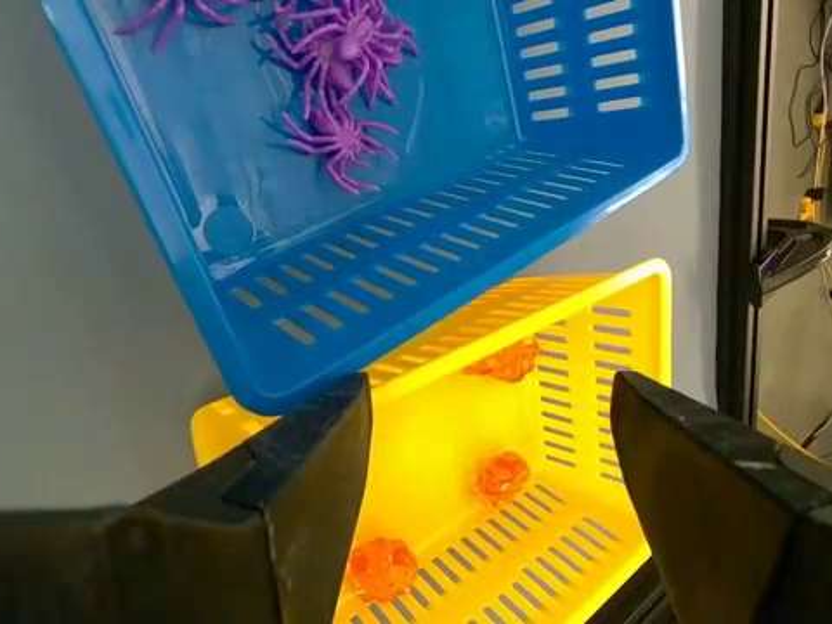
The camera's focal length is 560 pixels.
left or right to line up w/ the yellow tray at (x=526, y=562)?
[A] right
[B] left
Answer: A
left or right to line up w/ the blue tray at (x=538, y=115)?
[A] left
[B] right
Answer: B
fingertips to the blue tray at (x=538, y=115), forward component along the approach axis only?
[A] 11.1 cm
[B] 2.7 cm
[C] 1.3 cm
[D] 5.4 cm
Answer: A
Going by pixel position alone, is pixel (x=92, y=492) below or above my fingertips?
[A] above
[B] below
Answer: B
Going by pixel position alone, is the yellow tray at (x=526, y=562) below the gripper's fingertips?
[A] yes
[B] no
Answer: A
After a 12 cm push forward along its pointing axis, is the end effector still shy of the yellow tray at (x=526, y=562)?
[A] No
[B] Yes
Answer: A
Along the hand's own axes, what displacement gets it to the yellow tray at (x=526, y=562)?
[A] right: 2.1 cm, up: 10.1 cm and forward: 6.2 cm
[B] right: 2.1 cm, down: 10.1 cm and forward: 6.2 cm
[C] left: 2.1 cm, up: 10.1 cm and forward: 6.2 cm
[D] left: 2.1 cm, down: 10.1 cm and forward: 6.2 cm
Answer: B
